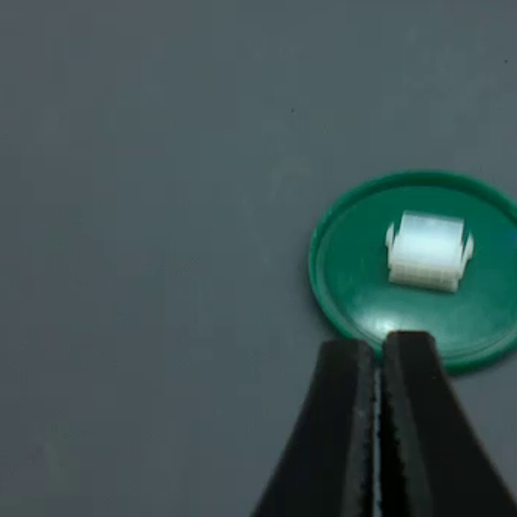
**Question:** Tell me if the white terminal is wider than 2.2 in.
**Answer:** no

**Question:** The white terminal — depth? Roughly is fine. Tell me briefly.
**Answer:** I'd say 13 in.

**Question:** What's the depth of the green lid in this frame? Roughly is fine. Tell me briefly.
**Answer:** 13 in, roughly.

